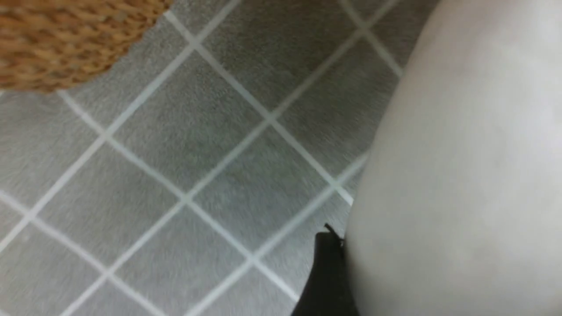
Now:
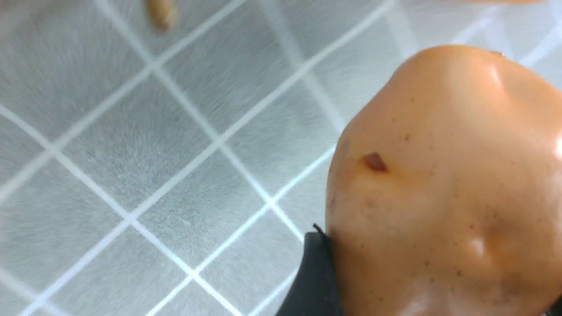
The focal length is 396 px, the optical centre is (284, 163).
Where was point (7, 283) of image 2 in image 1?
[226, 245]
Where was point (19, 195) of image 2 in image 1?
[237, 162]
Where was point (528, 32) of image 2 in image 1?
out of view
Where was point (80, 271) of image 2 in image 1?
[288, 236]
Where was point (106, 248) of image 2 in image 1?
[312, 215]
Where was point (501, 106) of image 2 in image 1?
out of view
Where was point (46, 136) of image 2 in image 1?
[260, 103]
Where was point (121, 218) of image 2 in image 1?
[325, 185]
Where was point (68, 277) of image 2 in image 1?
[277, 241]
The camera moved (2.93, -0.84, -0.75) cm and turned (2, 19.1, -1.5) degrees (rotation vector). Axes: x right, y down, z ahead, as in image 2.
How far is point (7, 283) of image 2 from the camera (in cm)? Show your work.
Same point in image 1: (226, 245)
Lens distortion: small
With the camera's turn undone = (226, 245) rotated by (-2, -19.1, 1.5) degrees = (75, 266)
Parallax in x = 75 - 7 = 68 px
Pixels from centre = 75 - 284 = -209 px
Depth = (focal length * move right - pixels from centre * move ahead) / parallax = (396 * 2.93 - (-209) * (-0.75)) / 68 = (1160.28 - 156.75) / 68 = 1003.53 / 68 = 14.8 cm
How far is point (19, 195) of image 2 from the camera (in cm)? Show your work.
Same point in image 1: (237, 162)
Lens distortion: small
With the camera's turn undone = (237, 162) rotated by (-2, -19.1, 1.5) degrees = (92, 173)
Parallax in x = 92 - 19 = 73 px
Pixels from centre = 92 - 284 = -192 px
Depth = (focal length * move right - pixels from centre * move ahead) / parallax = (396 * 2.93 - (-192) * (-0.75)) / 73 = (1160.28 - 144) / 73 = 1016.28 / 73 = 13.9 cm
